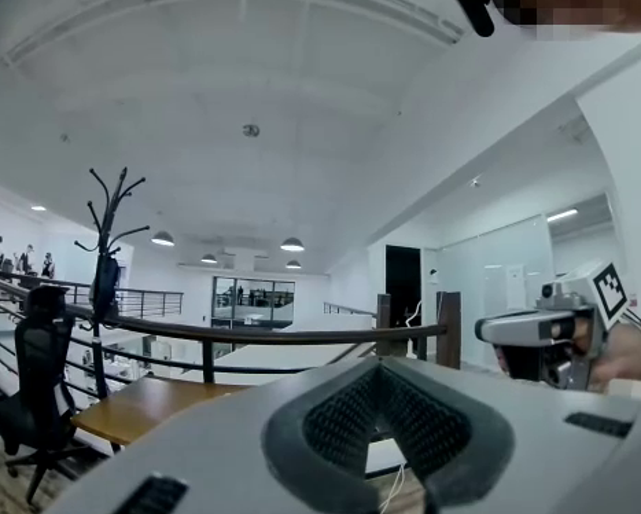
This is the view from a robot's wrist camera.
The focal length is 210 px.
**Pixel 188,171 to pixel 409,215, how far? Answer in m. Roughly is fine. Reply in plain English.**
4.4 m or so.

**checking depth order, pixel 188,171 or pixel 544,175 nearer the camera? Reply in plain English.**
I'd say pixel 544,175.

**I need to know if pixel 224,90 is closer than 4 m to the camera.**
Yes.

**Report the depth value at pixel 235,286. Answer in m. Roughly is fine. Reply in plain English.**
I'd estimate 7.8 m.

